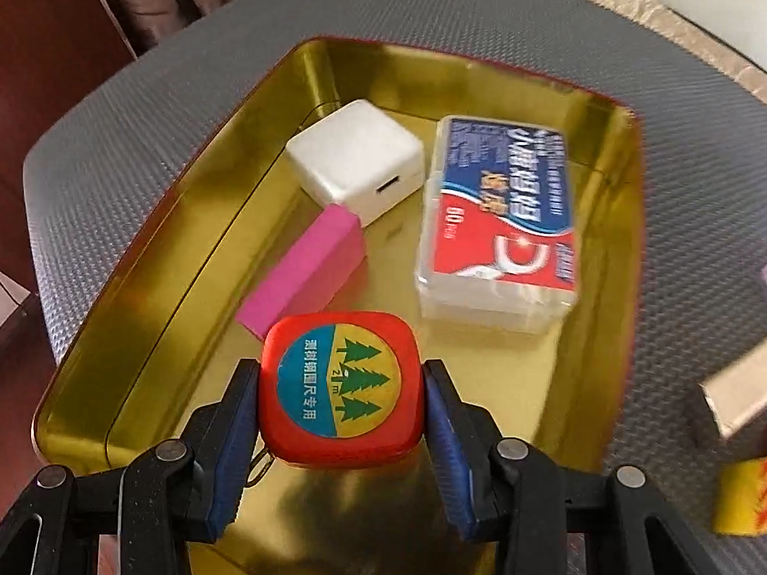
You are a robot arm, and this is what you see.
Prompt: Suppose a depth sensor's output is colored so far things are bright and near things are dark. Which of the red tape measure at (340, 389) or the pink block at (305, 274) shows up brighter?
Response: the pink block

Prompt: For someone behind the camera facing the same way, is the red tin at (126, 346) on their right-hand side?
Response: no

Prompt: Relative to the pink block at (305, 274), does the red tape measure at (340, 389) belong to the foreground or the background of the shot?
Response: the foreground

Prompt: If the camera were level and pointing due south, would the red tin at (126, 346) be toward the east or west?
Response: east

